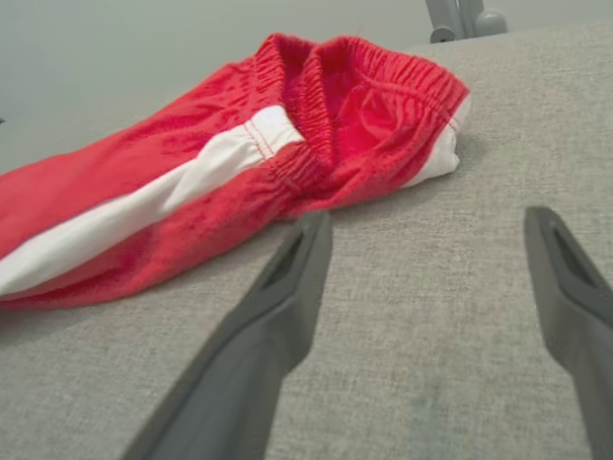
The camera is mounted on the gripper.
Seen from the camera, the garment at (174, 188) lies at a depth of twenty-one centimetres.
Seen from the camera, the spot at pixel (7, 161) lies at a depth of forty-five centimetres.
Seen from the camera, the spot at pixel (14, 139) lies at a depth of forty-nine centimetres.
